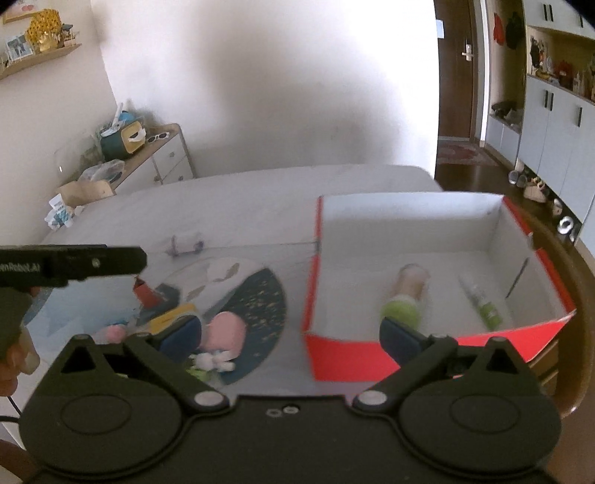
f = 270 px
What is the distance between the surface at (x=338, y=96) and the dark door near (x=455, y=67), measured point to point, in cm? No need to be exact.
199
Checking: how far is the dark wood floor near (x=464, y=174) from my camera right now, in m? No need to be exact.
1.93
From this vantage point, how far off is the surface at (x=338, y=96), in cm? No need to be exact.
106
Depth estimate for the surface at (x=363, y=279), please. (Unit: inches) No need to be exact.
15
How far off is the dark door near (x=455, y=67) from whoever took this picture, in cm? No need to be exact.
188
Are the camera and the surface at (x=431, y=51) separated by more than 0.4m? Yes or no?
yes
